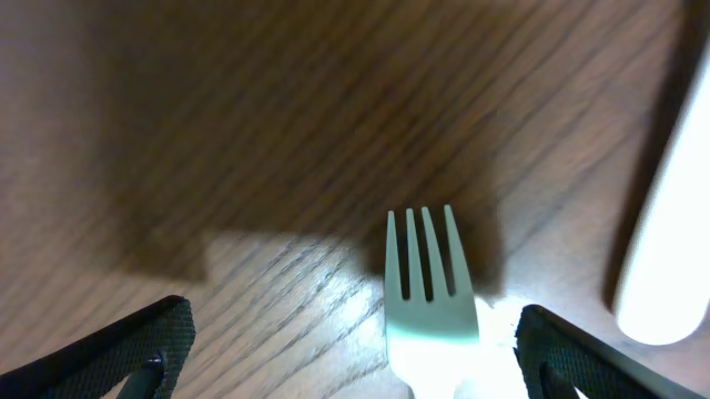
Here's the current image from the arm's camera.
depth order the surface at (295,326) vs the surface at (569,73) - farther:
surface at (295,326)
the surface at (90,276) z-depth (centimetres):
10.9
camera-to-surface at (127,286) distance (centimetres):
11.0
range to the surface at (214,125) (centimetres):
9.6
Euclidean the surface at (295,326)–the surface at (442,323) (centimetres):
4.5
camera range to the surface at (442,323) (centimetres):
9.3
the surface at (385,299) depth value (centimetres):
9.7
